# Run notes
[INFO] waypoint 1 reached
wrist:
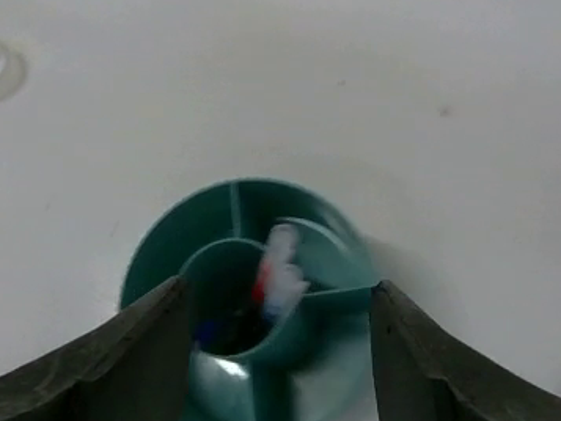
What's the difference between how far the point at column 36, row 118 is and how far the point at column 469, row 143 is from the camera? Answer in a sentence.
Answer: Depth difference is 3.4 inches.
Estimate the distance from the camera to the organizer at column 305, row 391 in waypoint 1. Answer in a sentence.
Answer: That's 15.2 inches.
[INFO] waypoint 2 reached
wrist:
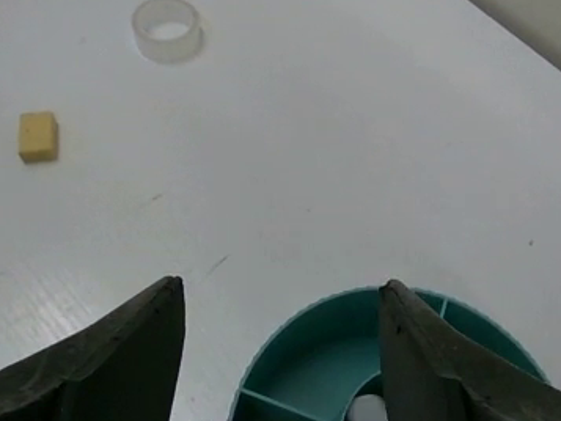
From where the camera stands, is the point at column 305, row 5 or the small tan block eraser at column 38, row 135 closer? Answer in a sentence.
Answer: That would be the small tan block eraser at column 38, row 135.
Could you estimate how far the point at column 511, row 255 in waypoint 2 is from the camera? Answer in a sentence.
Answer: The depth is 15.9 inches.
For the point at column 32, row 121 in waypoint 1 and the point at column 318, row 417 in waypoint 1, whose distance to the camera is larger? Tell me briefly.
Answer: The point at column 32, row 121 in waypoint 1, I'd say.
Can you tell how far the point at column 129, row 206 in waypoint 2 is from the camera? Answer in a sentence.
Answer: That's 16.1 inches.
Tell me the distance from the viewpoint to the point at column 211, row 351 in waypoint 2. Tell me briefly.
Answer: Looks like 14.3 inches.
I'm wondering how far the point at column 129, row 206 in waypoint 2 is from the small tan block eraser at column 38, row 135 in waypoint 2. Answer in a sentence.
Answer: I'd say 3.1 inches.
